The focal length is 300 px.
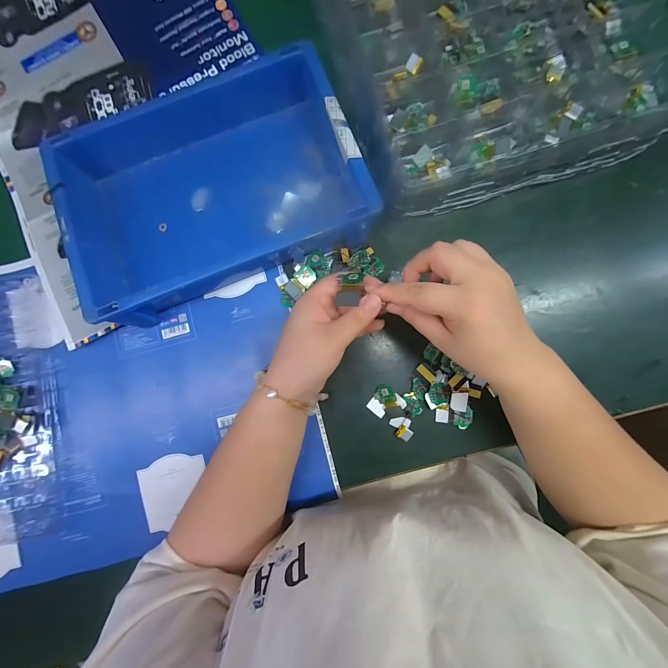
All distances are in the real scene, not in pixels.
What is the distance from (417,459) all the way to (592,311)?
0.262 metres

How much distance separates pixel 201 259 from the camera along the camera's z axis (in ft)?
1.025

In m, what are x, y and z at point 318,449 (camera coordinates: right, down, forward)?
(-0.018, 0.130, 0.332)

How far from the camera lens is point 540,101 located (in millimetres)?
299

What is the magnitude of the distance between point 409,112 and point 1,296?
51.7 centimetres

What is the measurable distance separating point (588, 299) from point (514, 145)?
7.48 inches

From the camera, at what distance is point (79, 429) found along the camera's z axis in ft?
1.136

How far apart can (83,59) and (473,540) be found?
703mm

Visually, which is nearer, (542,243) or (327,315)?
(327,315)

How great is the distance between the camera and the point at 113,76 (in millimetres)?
396

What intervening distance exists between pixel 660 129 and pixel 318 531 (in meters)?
0.516

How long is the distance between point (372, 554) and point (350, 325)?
0.165 metres

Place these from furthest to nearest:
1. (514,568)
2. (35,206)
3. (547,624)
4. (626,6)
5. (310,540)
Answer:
(35,206)
(626,6)
(310,540)
(514,568)
(547,624)

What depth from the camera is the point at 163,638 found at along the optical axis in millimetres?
195

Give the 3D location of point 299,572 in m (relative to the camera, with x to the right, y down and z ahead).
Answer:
(-0.024, 0.165, 0.205)

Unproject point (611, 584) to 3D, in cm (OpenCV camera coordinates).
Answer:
(19.1, 17.2, 20.4)

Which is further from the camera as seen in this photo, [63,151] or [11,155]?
[11,155]

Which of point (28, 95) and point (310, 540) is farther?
point (28, 95)

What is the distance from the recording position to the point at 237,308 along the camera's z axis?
1.124ft

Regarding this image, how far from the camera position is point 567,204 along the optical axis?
0.351m

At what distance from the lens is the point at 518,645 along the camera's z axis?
0.523 feet

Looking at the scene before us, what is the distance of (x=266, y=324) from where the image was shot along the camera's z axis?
13.58 inches

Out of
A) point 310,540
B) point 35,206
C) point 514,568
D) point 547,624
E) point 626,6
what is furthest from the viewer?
point 35,206
